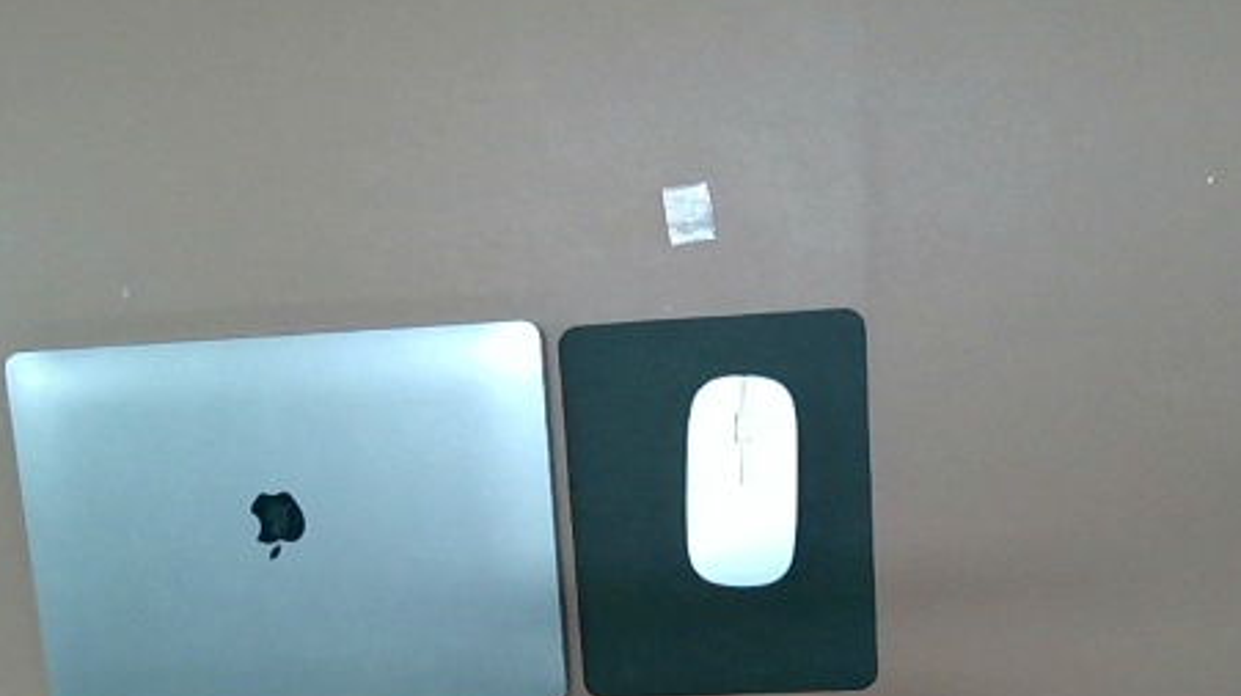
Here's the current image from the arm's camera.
[request] Judging by the image, how wide do you think the mat at [626, 551] is?
[reply] 16.1 cm
[request] Please tell me the depth of the mouse at [738, 477] as seen from the camera.
[reply] 57.3 cm
[request] depth from camera for the mat at [626, 551]
[reply] 58.4 cm
